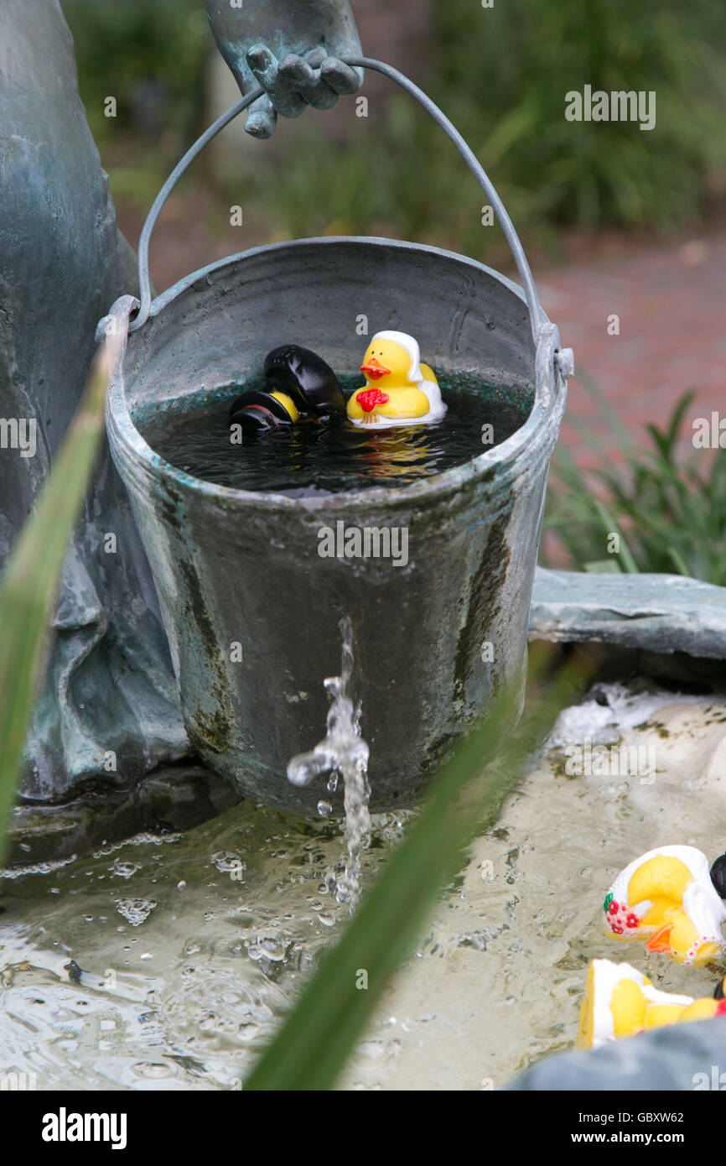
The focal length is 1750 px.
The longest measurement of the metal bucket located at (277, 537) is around 44.1 cm.
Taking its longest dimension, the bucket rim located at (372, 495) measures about 25.2 cm.
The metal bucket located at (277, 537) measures 23.6 cm across.
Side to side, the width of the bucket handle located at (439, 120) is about 21.4 cm.
